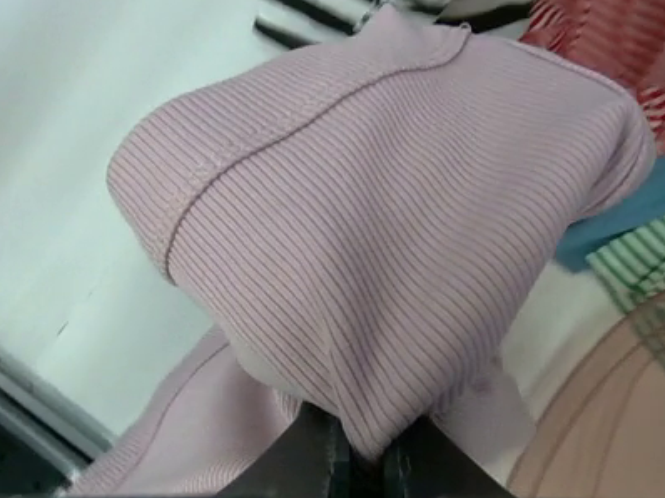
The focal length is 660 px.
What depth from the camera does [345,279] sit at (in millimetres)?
107

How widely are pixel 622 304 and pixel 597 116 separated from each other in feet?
1.309

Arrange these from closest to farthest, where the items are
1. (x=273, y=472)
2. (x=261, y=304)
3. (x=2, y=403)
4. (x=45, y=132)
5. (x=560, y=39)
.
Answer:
1. (x=273, y=472)
2. (x=261, y=304)
3. (x=560, y=39)
4. (x=2, y=403)
5. (x=45, y=132)

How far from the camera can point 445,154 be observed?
12.4cm

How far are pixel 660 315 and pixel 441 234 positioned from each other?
35.3 centimetres

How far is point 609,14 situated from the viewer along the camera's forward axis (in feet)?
1.602

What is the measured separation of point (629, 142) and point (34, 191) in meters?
0.574

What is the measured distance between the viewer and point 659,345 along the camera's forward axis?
1.520ft

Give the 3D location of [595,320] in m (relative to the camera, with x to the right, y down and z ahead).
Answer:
(0.202, 0.054, 0.487)

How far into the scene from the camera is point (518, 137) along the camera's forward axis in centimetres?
12.6

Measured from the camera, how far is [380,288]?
0.355 ft

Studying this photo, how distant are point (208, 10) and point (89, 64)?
4.76 inches

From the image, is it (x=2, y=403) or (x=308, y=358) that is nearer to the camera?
(x=308, y=358)

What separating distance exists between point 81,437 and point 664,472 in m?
0.450

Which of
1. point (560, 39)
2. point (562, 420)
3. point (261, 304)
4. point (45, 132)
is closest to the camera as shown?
point (261, 304)

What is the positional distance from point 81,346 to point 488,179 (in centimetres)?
49.9

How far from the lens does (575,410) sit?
18.21 inches

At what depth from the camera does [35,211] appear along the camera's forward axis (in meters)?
0.596

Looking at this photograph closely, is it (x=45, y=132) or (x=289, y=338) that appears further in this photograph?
(x=45, y=132)

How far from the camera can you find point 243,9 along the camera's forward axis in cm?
62.6

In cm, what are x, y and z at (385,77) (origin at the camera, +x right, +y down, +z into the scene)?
(1.1, -3.4, 13.2)

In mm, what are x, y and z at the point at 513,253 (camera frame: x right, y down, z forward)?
(32, 1, 112)

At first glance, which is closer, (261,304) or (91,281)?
(261,304)
